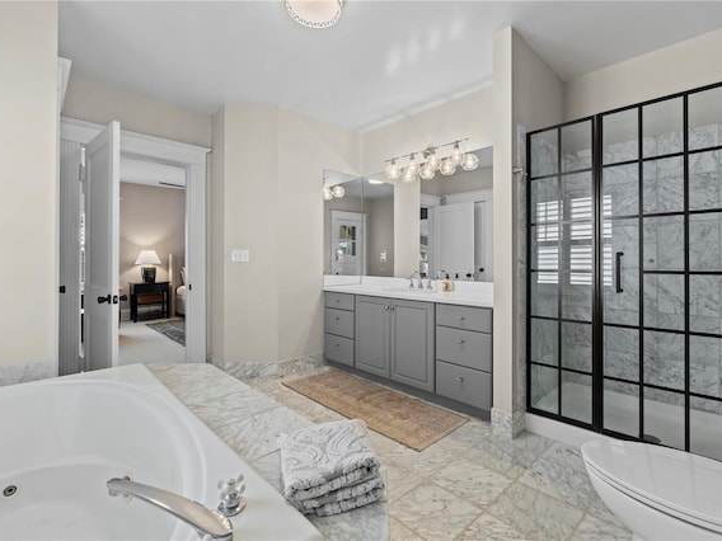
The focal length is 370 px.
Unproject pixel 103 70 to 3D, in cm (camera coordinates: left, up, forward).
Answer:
(191, 149, 278)

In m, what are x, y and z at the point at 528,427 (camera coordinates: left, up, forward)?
(-1.07, -1.00, 2.32)

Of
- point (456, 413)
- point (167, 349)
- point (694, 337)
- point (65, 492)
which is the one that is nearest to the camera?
point (65, 492)

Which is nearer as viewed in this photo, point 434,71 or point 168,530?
point 168,530

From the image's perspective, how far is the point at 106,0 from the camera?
206 cm

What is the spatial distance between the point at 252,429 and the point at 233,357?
83.1 inches

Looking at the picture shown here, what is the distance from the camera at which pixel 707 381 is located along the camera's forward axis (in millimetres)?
1786

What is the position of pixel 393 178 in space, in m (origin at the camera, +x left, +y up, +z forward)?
(-0.33, 0.91, 3.64)

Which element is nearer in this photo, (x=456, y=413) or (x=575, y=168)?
(x=575, y=168)

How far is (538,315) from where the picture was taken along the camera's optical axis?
2341mm

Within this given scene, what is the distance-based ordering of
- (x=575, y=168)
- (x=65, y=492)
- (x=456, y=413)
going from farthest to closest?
(x=456, y=413), (x=575, y=168), (x=65, y=492)

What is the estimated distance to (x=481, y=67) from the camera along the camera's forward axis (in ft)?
8.76

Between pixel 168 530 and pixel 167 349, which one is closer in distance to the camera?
pixel 168 530

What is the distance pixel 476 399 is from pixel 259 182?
8.29 ft

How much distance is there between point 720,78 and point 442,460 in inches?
110

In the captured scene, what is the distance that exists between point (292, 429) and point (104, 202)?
1.96 m

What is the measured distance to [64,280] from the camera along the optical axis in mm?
2734

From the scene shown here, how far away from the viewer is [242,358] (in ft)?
10.9

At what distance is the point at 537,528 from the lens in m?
1.48

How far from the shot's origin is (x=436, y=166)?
3.24 meters

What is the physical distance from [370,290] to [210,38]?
87.5 inches

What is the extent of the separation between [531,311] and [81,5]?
320 centimetres

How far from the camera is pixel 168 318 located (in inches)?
264
